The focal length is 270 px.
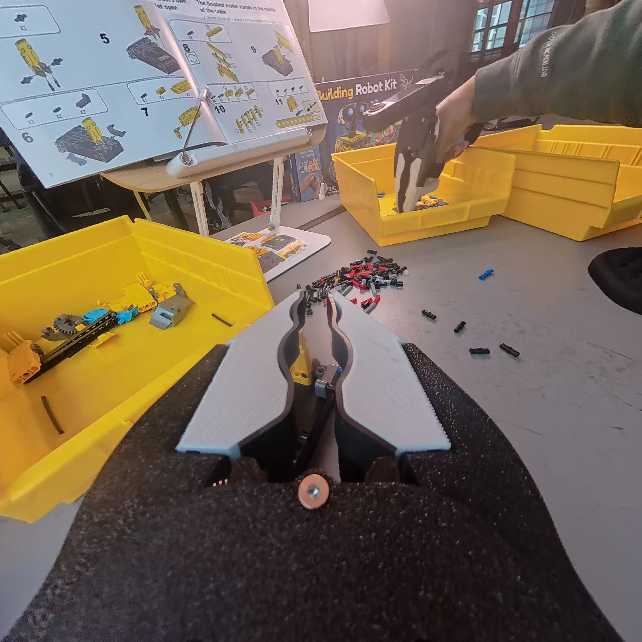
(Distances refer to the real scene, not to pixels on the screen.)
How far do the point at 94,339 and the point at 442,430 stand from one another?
38.9cm

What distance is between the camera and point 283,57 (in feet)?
1.21

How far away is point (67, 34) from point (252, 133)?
16.8 centimetres

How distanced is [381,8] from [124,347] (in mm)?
832

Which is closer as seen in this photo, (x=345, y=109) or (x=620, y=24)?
(x=620, y=24)

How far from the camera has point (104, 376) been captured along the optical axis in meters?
0.28

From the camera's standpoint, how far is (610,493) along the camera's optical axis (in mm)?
156

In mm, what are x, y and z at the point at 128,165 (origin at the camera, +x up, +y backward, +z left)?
(149, -257, 184)

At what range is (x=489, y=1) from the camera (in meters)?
2.69

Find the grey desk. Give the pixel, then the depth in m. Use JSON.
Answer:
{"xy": [521, 417], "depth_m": 0.197}

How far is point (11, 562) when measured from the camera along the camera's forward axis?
0.539 feet

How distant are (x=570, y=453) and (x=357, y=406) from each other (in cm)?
19.2

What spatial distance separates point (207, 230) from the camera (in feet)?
1.26

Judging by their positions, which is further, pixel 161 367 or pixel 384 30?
pixel 384 30

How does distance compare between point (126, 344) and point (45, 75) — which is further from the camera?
point (126, 344)

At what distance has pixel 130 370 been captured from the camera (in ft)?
0.91

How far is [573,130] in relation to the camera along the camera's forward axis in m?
0.49

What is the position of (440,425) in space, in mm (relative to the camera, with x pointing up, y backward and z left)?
(-27, -69, -31)
